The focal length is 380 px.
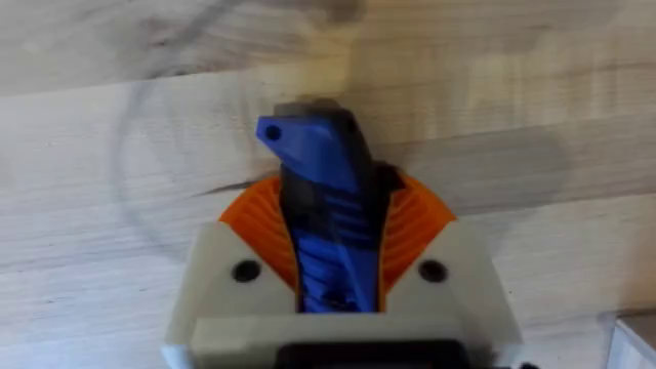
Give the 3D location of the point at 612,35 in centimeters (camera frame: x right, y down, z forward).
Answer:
(15.6, -8.0, 20.8)

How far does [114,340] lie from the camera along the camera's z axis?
0.767 feet

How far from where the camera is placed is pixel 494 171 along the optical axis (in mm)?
223

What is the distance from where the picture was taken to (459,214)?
229mm

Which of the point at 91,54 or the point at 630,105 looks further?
the point at 630,105

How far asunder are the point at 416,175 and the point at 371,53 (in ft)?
0.24

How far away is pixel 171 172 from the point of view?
21.1 centimetres

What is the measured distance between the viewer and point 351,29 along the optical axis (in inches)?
7.83

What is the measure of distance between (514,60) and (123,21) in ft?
0.69

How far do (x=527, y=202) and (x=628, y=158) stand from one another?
0.216 ft

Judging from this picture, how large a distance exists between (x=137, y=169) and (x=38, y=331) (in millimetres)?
123

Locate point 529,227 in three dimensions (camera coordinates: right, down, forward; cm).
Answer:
(12.3, 3.0, 23.4)

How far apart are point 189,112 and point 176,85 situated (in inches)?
0.59

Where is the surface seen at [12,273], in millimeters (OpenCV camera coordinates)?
(-187, 55, 219)

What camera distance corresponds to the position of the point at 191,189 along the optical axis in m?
0.21

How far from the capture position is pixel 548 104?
216mm

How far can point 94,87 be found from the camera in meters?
0.20

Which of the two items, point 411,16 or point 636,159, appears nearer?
point 411,16

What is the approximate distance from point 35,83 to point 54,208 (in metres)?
0.07

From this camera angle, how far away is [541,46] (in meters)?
0.21
